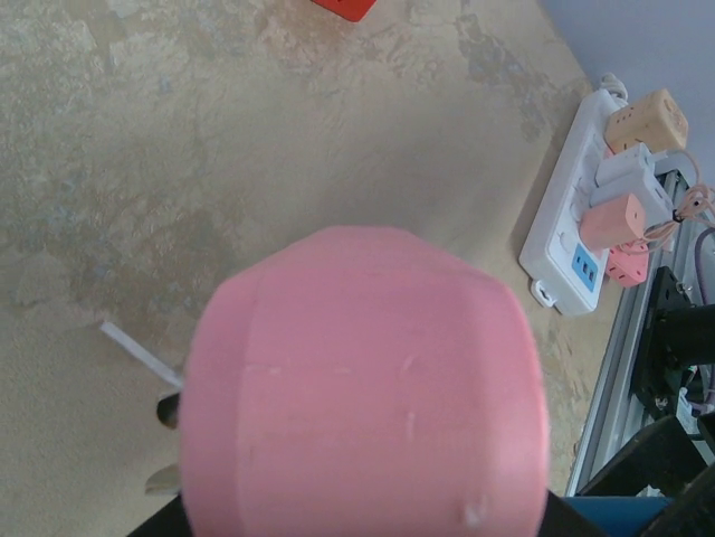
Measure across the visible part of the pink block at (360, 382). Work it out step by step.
Real span ~ 5.1 cm
Edge pixels: (186, 382), (541, 382)
Apparent span = 541 - 186 = 355 px
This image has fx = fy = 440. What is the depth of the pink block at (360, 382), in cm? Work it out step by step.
Depth = focal length * real span / apparent span = 440 * 5.1 / 355 = 6.3 cm
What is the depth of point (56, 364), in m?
0.180
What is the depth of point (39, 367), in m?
0.177
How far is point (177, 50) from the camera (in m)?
0.248
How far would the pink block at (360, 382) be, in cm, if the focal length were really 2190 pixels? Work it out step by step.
Depth = focal length * real span / apparent span = 2190 * 5.1 / 355 = 31.5 cm
